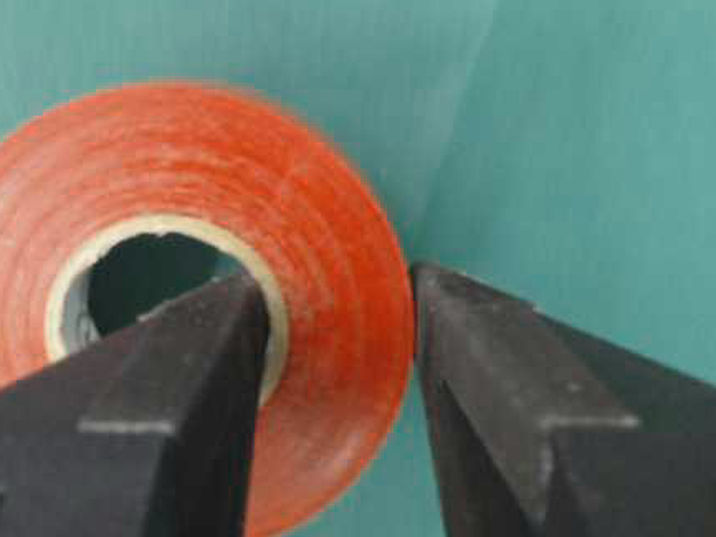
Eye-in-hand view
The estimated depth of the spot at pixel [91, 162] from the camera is 149 mm.
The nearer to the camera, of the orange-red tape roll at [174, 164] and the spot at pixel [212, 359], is the spot at pixel [212, 359].
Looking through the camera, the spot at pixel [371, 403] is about 158 mm away.
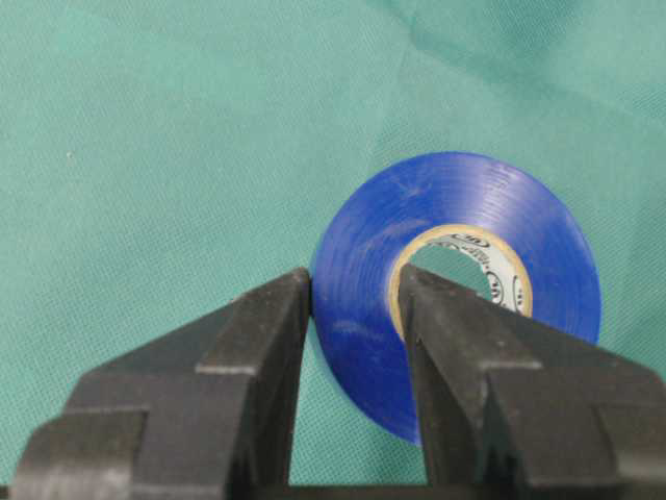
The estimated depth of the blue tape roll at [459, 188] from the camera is 170 mm.
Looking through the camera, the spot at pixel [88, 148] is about 221 mm away.
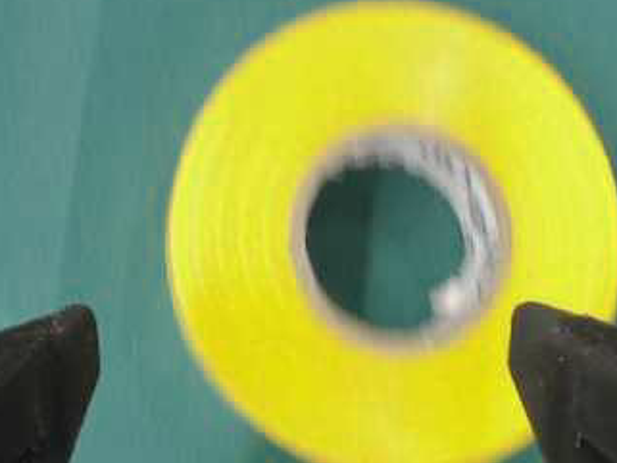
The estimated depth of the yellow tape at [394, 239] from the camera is 224 mm.
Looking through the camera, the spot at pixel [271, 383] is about 200 mm away.
